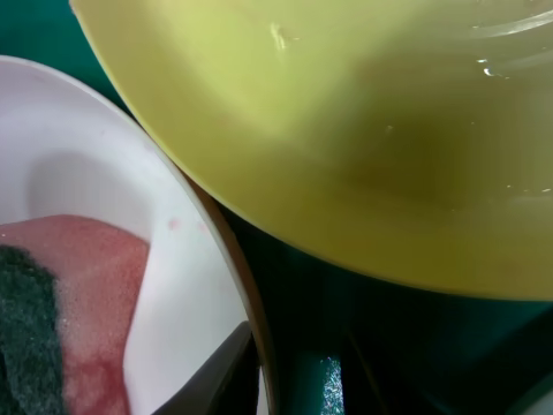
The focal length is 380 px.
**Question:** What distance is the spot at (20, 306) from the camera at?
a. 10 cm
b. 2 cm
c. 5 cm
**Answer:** a

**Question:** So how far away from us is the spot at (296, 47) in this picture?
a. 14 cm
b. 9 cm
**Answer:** b

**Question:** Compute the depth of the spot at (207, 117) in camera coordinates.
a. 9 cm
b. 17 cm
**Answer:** a

